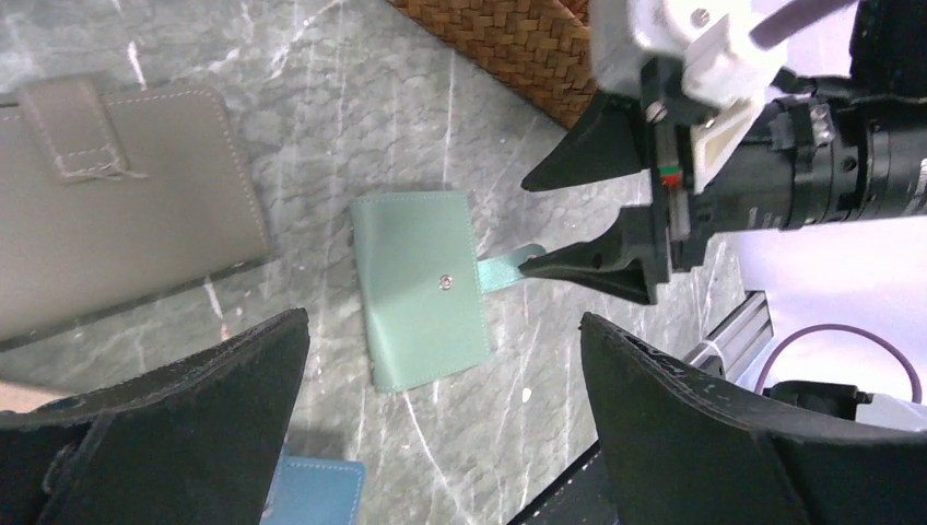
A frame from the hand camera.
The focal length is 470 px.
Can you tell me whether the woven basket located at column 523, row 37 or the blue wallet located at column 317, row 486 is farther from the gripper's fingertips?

the woven basket

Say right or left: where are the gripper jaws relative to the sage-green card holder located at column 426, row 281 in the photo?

right

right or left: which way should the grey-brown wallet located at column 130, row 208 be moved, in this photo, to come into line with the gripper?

right

